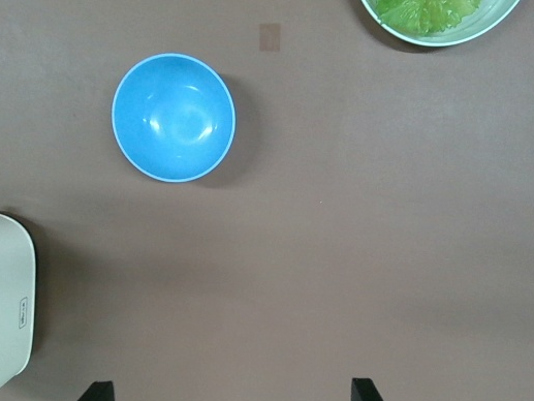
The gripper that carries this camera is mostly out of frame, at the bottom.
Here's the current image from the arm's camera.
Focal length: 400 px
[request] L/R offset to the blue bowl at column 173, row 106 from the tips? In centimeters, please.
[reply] 9.4 centimetres to the left
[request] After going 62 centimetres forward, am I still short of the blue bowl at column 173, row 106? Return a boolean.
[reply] false
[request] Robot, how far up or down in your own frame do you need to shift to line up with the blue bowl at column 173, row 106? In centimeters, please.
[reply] 18.7 centimetres up
